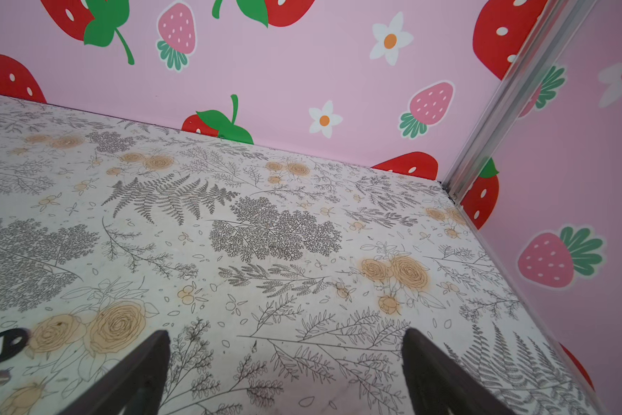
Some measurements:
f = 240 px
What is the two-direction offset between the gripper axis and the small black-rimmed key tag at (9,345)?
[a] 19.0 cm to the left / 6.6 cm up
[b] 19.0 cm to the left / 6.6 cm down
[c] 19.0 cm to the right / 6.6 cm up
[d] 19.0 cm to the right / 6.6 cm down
[b]
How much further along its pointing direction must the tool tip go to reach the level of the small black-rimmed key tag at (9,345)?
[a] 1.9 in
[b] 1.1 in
[a]
